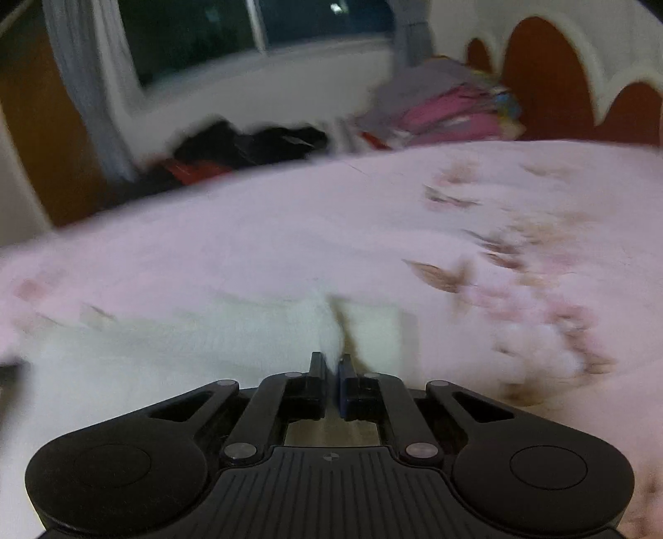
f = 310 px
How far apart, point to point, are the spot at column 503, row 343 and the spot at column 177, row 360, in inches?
Best guess: 8.3in.
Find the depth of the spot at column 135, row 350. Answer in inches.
8.0in.
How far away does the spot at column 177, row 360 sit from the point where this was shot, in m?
Roughly 0.183m from the viewpoint.
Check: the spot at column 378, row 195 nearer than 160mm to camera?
nope
